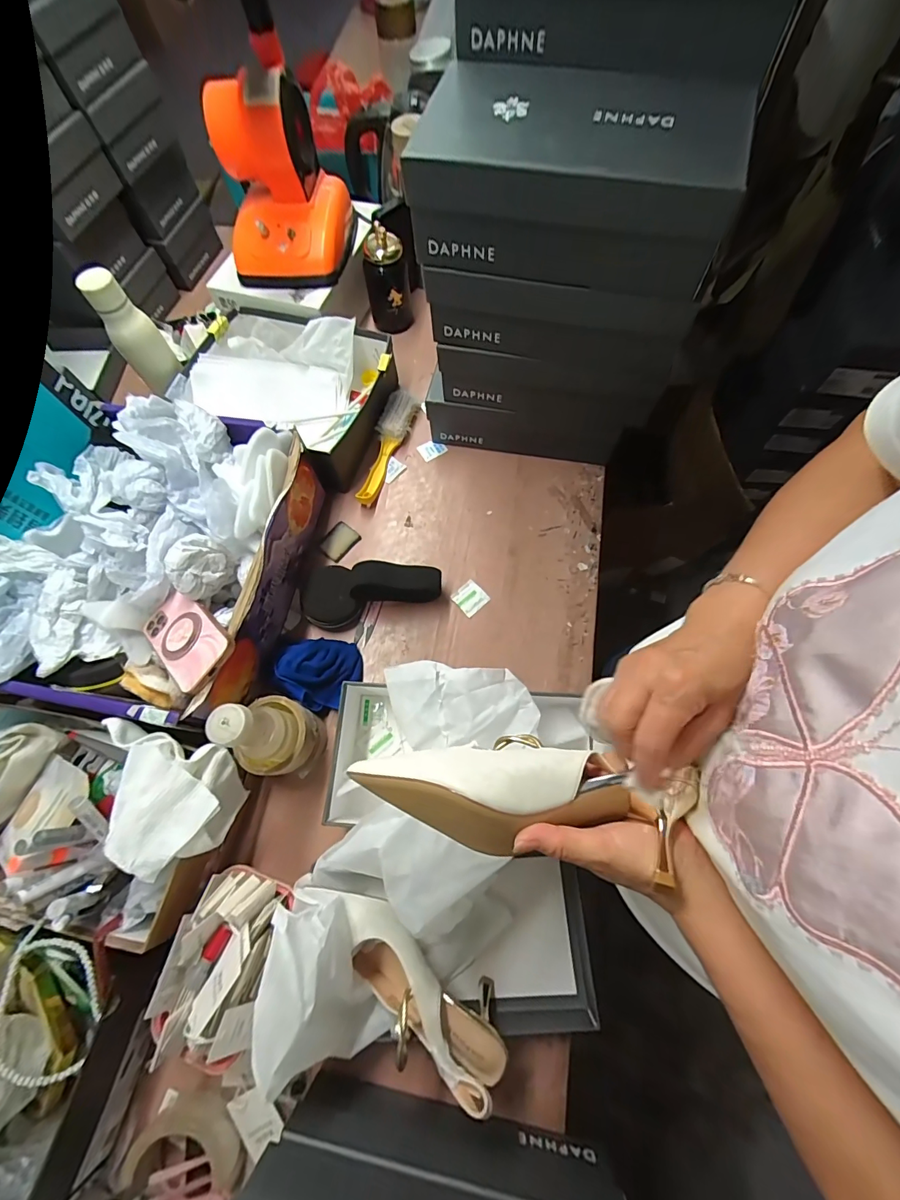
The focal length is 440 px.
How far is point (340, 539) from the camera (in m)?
0.69
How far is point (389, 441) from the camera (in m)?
0.72
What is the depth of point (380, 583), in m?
0.58
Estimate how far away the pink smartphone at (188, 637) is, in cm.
51.1
